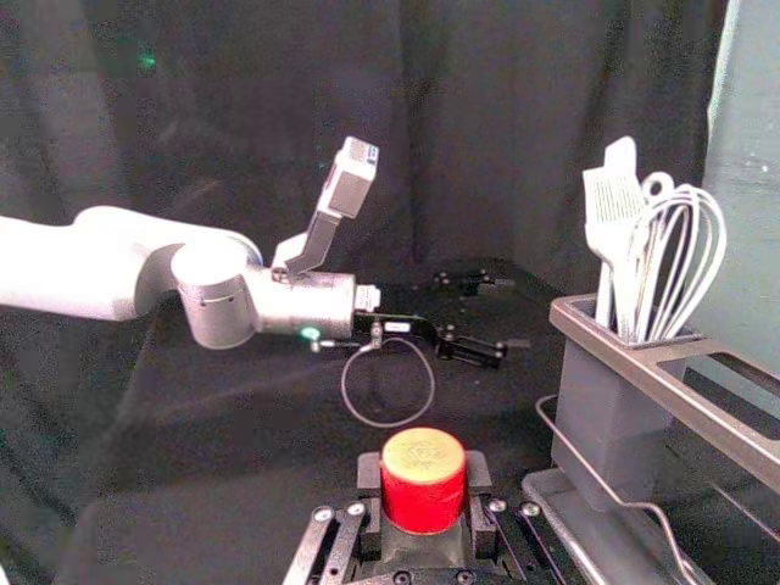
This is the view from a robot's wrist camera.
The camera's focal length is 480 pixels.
the cap est. width - 24 mm
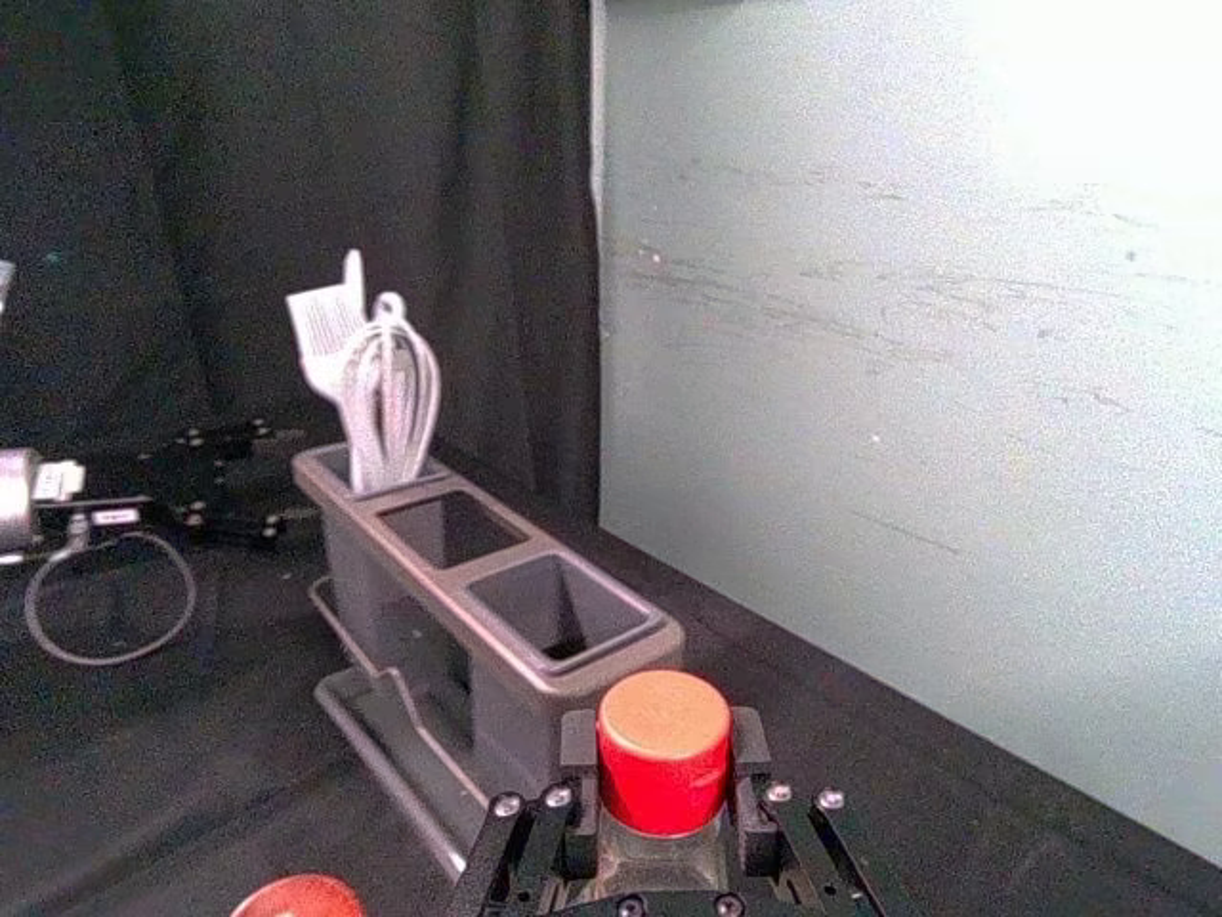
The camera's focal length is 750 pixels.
the red cap est. width - 24 mm
